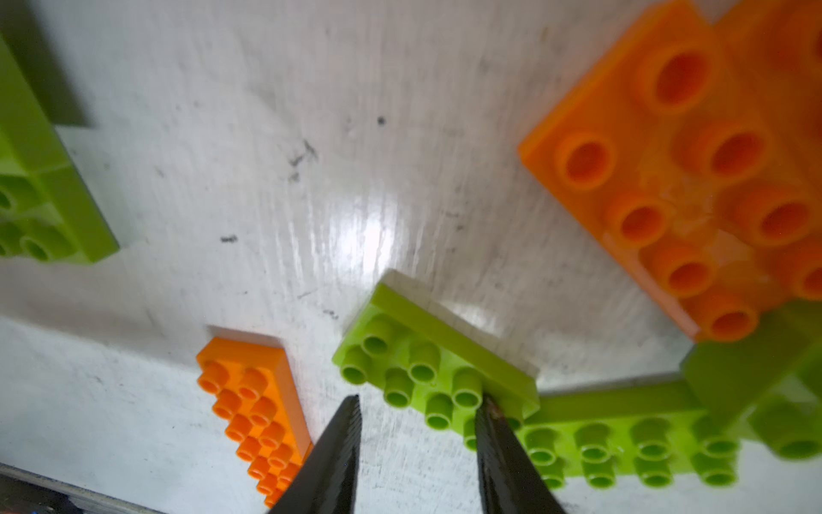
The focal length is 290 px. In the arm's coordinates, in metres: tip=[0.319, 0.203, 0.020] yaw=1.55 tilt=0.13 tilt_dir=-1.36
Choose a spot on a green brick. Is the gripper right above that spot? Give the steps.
Green brick: at (427, 378)
Going straight down, the gripper lands at: (417, 401)
Error right in the image ≈ 0.004 m
Error up in the image ≈ 0.016 m
Image right, in the arm's axes = (cos(yaw), sin(yaw)) = (cos(1.55), sin(1.55)) = (0.021, 1.000)
Image up, in the arm's axes = (-sin(yaw), cos(yaw)) = (-1.000, 0.021)
Move = error right × image right + error up × image up = 0.004 × (0.021, 1.000) + 0.016 × (-1.000, 0.021) = (-0.016, 0.004) m
Goal = tip + move = (0.319, 0.203) + (-0.016, 0.004) = (0.303, 0.207) m
Length of the move = √((-0.016)² + 0.004²) = 0.016 m
Lined up (within 0.02 m)? 0.016 < 0.02, so yes
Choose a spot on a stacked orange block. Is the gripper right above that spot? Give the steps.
Stacked orange block: at (694, 178)
Going straight down, the gripper lands at: (417, 401)
Error right in the image ≈ 0.054 m
Error up in the image ≈ 0.075 m
Image right, in the arm's axes = (cos(yaw), sin(yaw)) = (cos(1.55), sin(1.55)) = (0.021, 1.000)
Image up, in the arm's axes = (-sin(yaw), cos(yaw)) = (-1.000, 0.021)
Move = error right × image right + error up × image up = 0.054 × (0.021, 1.000) + 0.075 × (-1.000, 0.021) = (-0.074, 0.056) m
Goal = tip + move = (0.319, 0.203) + (-0.074, 0.056) = (0.245, 0.259) m
Length of the move = √((-0.074)² + 0.056²) = 0.093 m
Lined up (within 0.02 m)? 0.093 ≥ 0.02, so no
